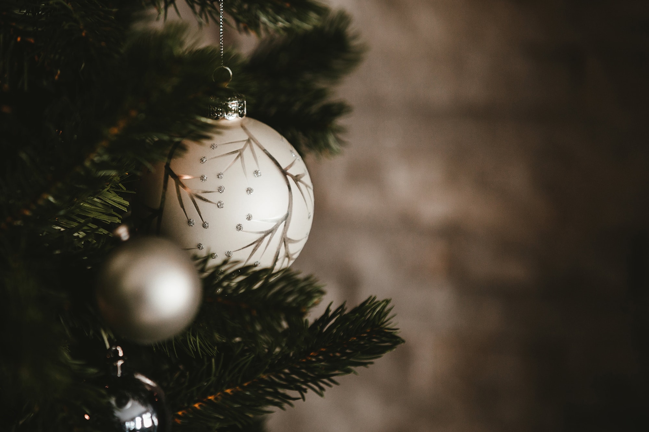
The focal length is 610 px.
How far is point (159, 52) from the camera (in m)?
0.214
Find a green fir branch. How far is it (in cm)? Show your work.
Position in the image: (290, 367)
Opposite edges: (175, 419), (391, 316)
Span in the image = sqrt((391 - 175)^2 + (419 - 316)^2) = 239 px
Actual span: about 11.6 cm
Distance from the camera = focal length * actual span / span in the image = 610 * 11.6 / 239 = 29.6 cm
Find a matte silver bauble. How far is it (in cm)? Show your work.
Position in the image: (234, 196)
Opposite edges: (142, 181), (312, 207)
Span in the image = sqrt((312 - 142)^2 + (207 - 181)^2) = 172 px
Actual span: about 8.3 cm
Distance from the camera = focal length * actual span / span in the image = 610 * 8.3 / 172 = 29.4 cm
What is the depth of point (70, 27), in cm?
26.3
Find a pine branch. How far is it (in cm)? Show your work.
Position in the image: (246, 309)
Opposite edges: (160, 346), (316, 281)
Span in the image = sqrt((316 - 160)^2 + (346 - 281)^2) = 169 px
Actual span: about 7.2 cm
Distance from the camera = focal length * actual span / span in the image = 610 * 7.2 / 169 = 26.0 cm
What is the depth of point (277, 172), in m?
0.304
